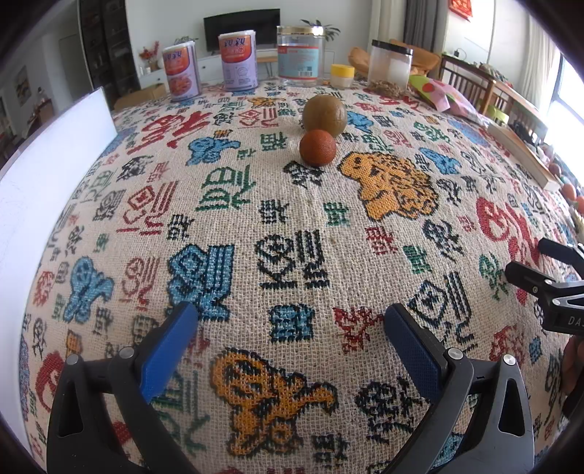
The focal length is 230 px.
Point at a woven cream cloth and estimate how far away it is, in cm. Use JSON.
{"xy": [321, 204], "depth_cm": 15.7}
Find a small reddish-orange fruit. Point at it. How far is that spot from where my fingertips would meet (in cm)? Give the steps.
Where the fingertips would meet: pixel (288, 300), depth ~ 13.1 cm
Small reddish-orange fruit: pixel (318, 148), depth ~ 16.7 cm
Ahead = object depth - fingertip depth = 16.7 - 13.1 = 3.6 cm
Right of the fingertips ~ 2.3 cm
Down from the fingertips ~ -10.9 cm
Total distance = sqrt(ahead**2 + right**2 + down**2) = sqrt(3.6**2 + 2.3**2 + (-10.9)**2) = 11.7 cm
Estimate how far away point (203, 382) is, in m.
0.09
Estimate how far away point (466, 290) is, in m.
0.11
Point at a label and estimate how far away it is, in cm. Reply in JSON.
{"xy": [300, 55], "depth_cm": 29.1}
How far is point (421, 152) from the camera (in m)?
0.21
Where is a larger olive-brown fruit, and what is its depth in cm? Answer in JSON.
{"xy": [324, 115], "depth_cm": 19.1}
